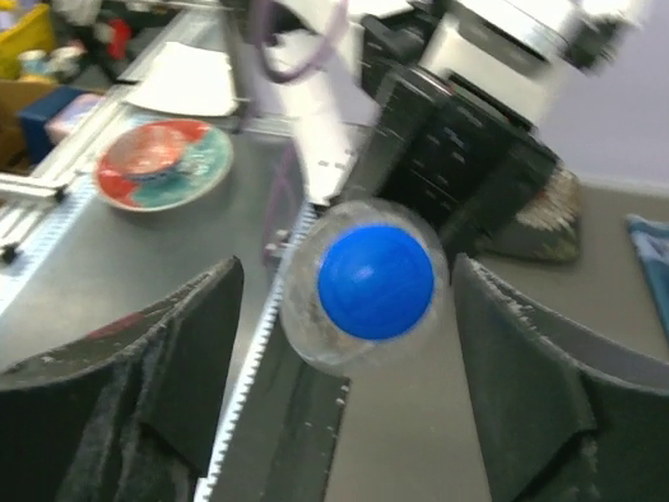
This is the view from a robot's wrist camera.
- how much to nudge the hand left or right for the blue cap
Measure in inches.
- right by 0.3 inches
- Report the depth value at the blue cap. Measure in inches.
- 4.8 inches
